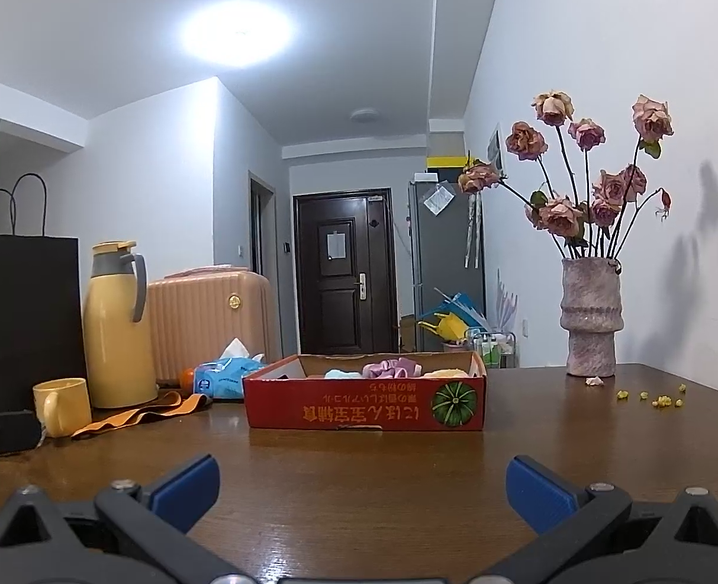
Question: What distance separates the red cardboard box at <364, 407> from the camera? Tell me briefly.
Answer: Depth: 1.8 ft.

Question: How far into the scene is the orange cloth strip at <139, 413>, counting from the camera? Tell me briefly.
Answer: 2.1 ft from the camera.

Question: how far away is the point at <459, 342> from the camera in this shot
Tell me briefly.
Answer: I'd say 9.4 ft.

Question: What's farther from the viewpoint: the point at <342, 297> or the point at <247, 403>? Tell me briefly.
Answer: The point at <342, 297> sits farther back.

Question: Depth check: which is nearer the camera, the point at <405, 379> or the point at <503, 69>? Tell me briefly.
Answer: Looks like the point at <405, 379>.

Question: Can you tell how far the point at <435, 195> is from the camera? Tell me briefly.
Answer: About 11.1 ft.

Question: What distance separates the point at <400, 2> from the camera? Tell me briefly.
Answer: The point at <400, 2> sits about 7.6 ft away.

